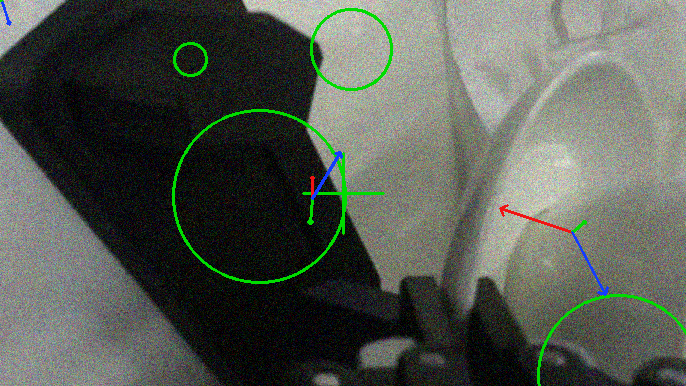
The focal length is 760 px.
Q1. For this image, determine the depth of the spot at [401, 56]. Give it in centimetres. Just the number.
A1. 27.4

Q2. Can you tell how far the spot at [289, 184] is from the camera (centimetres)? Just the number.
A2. 21.0

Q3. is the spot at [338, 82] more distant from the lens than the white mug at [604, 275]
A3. yes

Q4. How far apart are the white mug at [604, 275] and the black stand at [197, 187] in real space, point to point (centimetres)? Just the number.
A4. 10.0

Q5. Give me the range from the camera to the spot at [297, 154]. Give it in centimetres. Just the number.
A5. 20.9

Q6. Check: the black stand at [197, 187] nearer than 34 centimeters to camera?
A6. yes

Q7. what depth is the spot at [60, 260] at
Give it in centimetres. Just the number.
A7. 17.2

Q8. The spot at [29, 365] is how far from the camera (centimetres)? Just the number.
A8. 17.0

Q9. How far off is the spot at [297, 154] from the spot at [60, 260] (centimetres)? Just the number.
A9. 7.0

